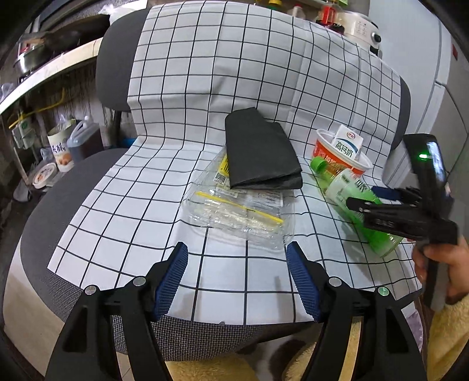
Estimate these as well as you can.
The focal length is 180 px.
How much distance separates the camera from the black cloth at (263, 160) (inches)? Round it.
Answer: The black cloth at (263, 160) is at a depth of 10 in.
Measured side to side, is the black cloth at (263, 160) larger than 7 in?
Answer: no
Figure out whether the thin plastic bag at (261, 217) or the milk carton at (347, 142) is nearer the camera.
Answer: Checking the milk carton at (347, 142) against the thin plastic bag at (261, 217), the one with less depth is the thin plastic bag.
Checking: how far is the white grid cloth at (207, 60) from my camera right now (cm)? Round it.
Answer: Along the camera's viewing axis, the white grid cloth at (207, 60) is 26 cm out.
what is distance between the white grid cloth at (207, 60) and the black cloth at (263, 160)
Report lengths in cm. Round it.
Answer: In the real scene, the white grid cloth at (207, 60) and the black cloth at (263, 160) are separated by 22 cm, point to point.
